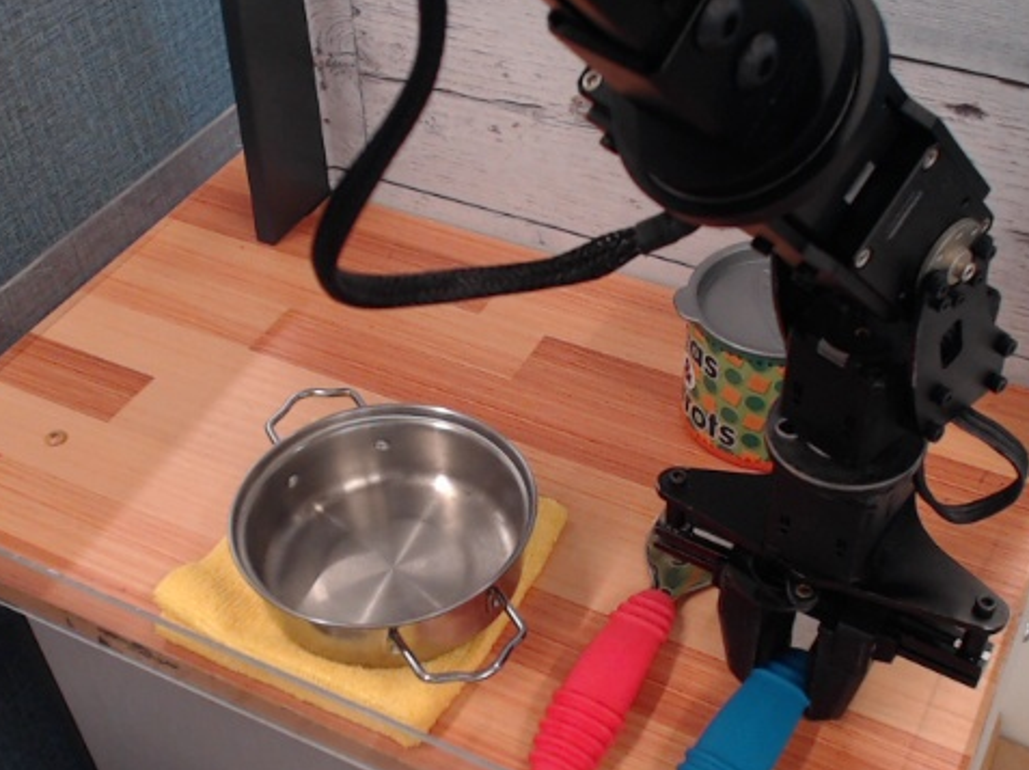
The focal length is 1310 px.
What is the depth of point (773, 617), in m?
0.399
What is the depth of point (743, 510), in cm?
37.8
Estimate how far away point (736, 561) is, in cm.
38.3
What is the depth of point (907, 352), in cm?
30.4
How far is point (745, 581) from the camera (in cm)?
37.8
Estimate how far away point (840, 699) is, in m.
0.386
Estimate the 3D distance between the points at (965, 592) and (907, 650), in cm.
2.6
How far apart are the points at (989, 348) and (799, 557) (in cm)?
8.0
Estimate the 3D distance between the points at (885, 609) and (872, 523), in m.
0.036
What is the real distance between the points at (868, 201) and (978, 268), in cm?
4.2
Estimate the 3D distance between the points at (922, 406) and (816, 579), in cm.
7.2
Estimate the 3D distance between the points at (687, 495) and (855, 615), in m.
0.058
